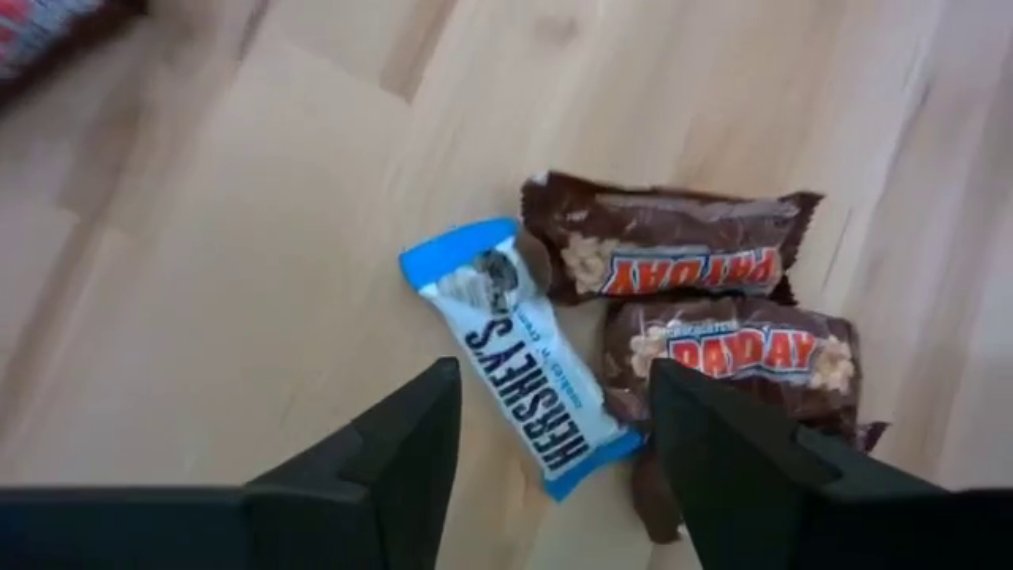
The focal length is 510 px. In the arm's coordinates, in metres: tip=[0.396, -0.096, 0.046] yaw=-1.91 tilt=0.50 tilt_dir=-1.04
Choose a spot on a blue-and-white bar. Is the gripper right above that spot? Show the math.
Blue-and-white bar: pixel (531, 372)
Going straight down, the gripper lands at: (508, 362)
Gap right in the image: about 0.006 m
Gap up in the image: about -0.003 m
Image right, in the arm's axes = (cos(yaw), sin(yaw)) = (cos(-1.91), sin(-1.91)) = (-0.333, -0.943)
Image up, in the arm's axes = (-sin(yaw), cos(yaw)) = (0.943, -0.333)
Move = gap right * image right + gap up * image up = 0.006 * (-0.333, -0.943) + (-0.003) * (0.943, -0.333) = (-0.005, -0.005) m
Goal = tip + move = (0.396, -0.096) + (-0.005, -0.005) = (0.391, -0.101) m
Distance to move = sqrt((-0.005)^2 + (-0.005)^2) = 0.007 m
Lined up (within 0.02 m)? 0.007 < 0.02, so yes
